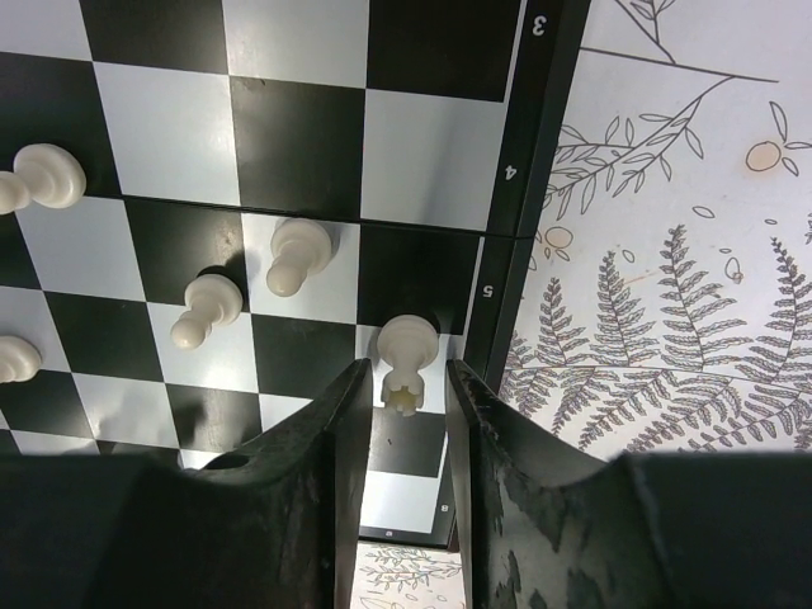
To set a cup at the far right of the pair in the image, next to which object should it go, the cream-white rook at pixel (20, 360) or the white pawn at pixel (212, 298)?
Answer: The white pawn.
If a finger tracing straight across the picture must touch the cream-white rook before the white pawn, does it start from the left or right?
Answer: Left.
